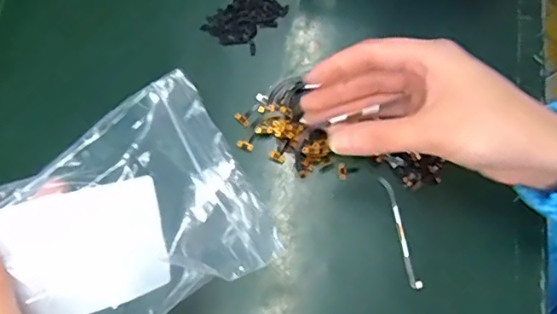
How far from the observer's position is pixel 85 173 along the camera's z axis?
224 mm

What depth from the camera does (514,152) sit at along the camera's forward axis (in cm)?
25.7

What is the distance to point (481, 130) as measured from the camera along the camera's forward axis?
258 mm

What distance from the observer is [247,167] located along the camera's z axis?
352 mm

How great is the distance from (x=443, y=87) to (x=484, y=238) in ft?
0.360

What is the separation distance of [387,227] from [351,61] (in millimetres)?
107

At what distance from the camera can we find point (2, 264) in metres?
0.205

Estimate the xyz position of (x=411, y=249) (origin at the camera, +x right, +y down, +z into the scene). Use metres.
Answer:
(0.082, 0.057, 0.323)

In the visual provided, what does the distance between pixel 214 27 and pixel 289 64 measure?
6.1cm

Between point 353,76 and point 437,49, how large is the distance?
0.050 metres

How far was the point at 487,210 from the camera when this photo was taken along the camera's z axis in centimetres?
32.8

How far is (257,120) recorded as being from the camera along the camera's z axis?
34.6 cm

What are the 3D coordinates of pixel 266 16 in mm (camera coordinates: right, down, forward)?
(-9, -100, 377)

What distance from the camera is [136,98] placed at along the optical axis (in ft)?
0.739

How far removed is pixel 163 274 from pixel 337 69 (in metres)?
0.149

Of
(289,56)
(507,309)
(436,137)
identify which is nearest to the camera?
(436,137)

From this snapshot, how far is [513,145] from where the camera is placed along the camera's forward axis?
10.09 inches

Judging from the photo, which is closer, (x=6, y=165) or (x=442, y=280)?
(x=442, y=280)

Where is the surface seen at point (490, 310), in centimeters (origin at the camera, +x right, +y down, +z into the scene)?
(12.3, 8.9, 30.5)

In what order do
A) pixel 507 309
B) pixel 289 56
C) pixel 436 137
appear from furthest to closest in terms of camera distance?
pixel 289 56 → pixel 507 309 → pixel 436 137

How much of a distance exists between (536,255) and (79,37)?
1.139 ft

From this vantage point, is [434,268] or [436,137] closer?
[436,137]

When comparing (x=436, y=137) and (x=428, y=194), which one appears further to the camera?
(x=428, y=194)
